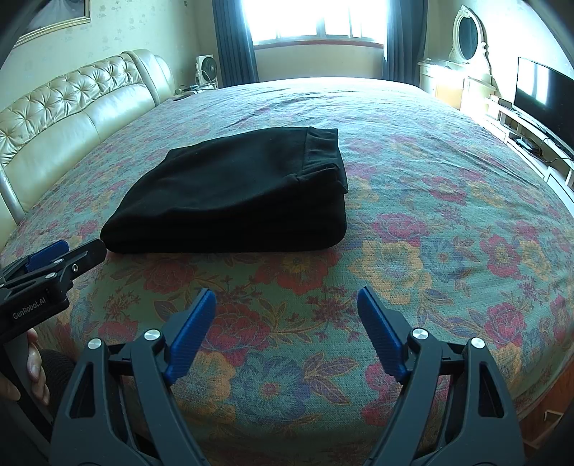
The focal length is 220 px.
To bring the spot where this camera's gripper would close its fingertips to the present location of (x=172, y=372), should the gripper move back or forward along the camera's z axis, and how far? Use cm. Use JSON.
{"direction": "back", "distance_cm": 7.2}

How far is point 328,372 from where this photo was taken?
0.442 ft

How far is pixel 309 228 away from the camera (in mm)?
208

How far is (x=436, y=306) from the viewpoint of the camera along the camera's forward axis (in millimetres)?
158

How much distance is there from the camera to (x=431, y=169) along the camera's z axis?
1.028ft

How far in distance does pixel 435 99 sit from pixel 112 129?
1.87m

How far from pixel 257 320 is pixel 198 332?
9.0cm

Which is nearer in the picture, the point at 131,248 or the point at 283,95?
the point at 131,248

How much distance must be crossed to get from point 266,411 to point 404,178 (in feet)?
1.11

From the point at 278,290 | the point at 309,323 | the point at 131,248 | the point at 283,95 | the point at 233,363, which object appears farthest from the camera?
the point at 283,95

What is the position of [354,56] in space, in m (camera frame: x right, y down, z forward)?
(0.925, -2.404, 2.217)

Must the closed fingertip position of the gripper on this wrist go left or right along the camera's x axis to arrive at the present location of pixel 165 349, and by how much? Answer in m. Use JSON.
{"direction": "left", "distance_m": 0.047}

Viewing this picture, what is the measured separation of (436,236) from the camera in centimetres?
21.5

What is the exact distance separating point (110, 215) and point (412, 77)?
11.165 ft

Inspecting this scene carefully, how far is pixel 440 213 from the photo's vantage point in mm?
241

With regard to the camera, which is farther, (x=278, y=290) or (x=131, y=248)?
(x=131, y=248)

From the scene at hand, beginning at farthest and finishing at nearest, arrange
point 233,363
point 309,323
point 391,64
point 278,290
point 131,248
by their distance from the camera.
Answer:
point 391,64, point 131,248, point 278,290, point 309,323, point 233,363

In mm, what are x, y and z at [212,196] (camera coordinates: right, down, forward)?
(-78, -36, 221)

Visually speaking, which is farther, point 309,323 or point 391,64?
point 391,64

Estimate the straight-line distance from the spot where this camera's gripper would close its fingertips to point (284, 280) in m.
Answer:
0.07

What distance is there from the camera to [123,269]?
8.70 inches

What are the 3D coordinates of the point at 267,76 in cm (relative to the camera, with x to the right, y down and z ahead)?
(-28.0, -217.4, 254.6)

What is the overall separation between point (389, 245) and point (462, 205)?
0.528 feet

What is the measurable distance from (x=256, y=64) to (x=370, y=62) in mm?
1595

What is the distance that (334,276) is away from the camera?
0.20 meters

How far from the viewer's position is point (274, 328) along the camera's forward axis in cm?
16.7

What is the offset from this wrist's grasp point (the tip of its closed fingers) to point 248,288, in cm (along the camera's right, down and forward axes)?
(-3.7, 1.6, 6.8)
